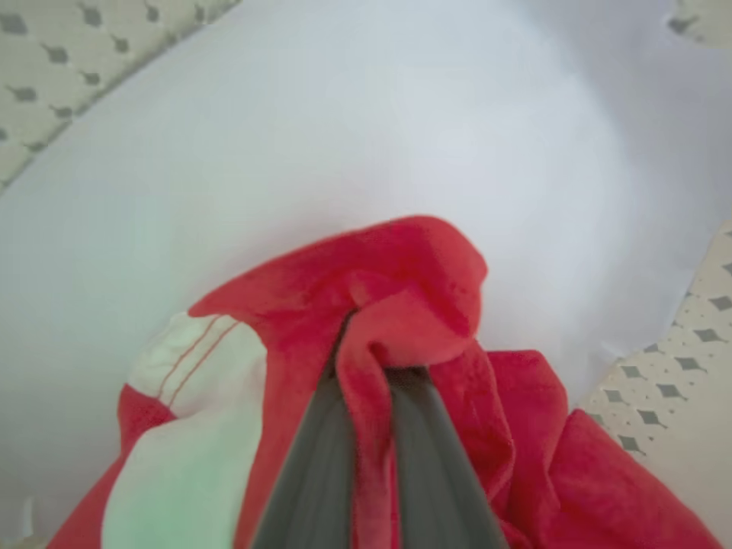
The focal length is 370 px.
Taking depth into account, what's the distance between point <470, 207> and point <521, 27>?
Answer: The distance is about 0.068 meters.
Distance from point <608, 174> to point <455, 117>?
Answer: Approximately 0.071 meters.
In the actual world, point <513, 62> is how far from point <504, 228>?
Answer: I'd say 0.064 meters.
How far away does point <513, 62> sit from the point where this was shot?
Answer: The depth is 0.145 meters.
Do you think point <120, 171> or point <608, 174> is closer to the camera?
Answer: Closer: point <120, 171>
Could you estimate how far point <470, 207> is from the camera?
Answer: Approximately 0.155 meters.
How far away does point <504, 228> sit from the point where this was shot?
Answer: Approximately 0.159 meters.
